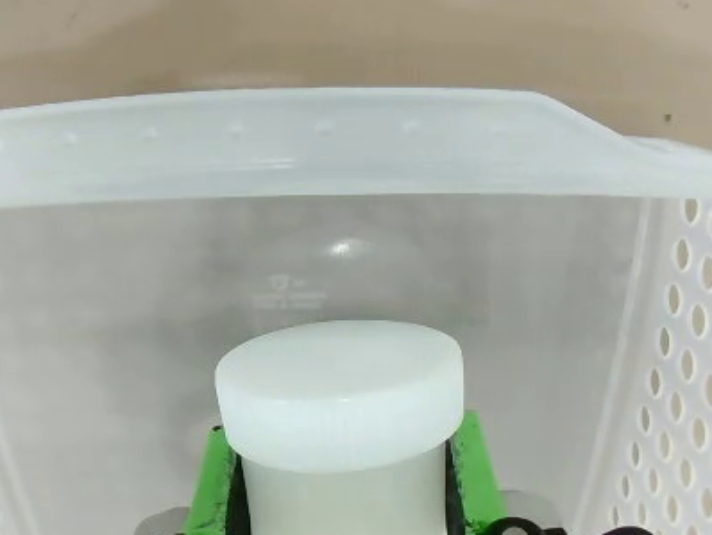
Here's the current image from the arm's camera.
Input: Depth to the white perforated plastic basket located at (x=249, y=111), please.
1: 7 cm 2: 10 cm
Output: 1
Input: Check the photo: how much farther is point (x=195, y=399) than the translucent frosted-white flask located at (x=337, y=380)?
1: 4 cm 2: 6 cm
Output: 1
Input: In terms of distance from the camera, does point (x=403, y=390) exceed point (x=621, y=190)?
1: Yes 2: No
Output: 1
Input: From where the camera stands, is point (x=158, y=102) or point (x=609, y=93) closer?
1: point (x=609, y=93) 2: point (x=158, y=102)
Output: 2
